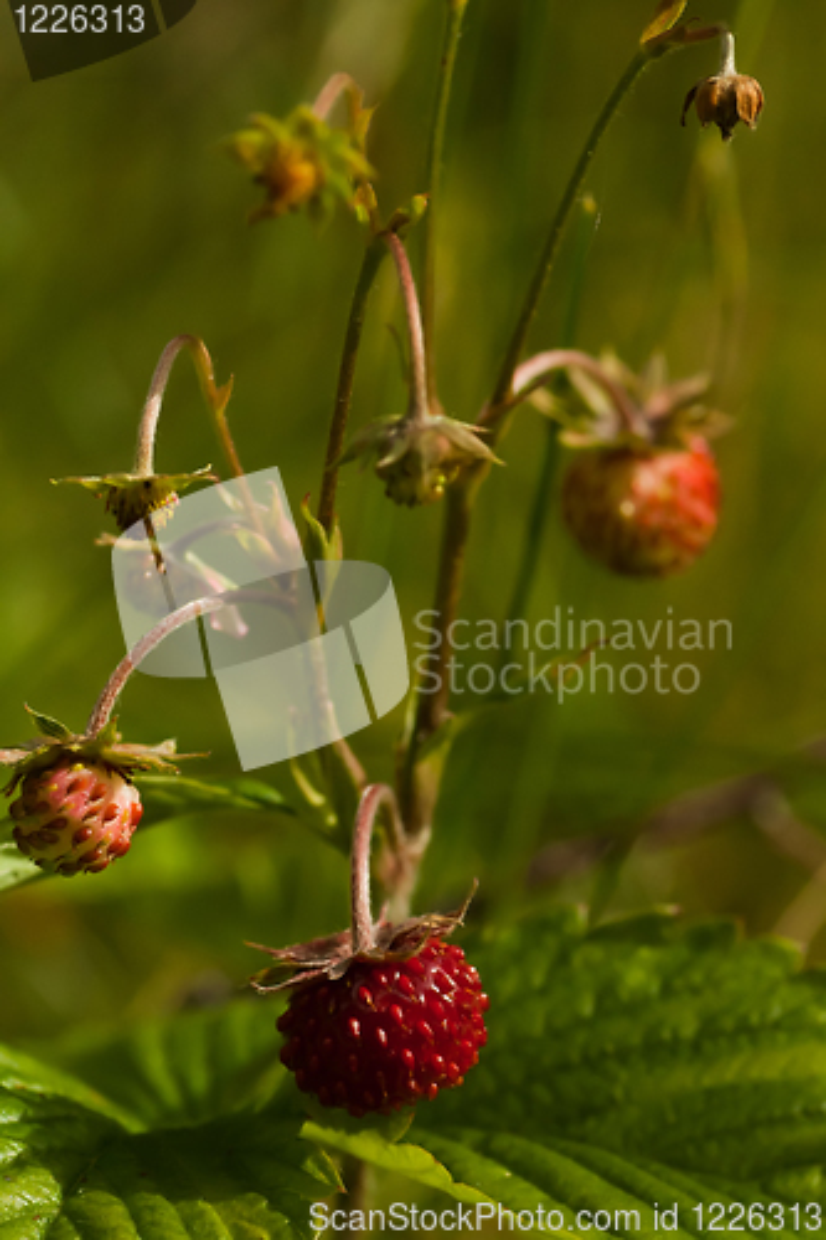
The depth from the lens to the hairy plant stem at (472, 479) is 11.1 cm.
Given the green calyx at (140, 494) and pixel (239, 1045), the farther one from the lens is pixel (239, 1045).
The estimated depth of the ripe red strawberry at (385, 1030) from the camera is 9.9 cm.
